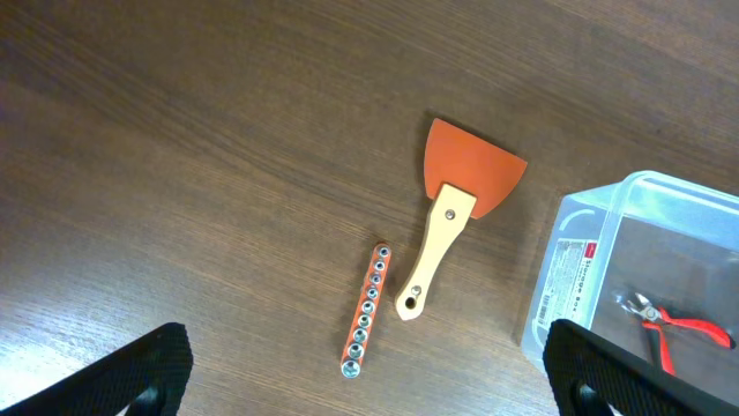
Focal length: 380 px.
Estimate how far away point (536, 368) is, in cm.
36.2
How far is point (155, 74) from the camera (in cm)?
34.7
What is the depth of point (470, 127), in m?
0.37
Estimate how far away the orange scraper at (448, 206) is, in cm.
35.4
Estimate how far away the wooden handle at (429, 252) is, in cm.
34.9
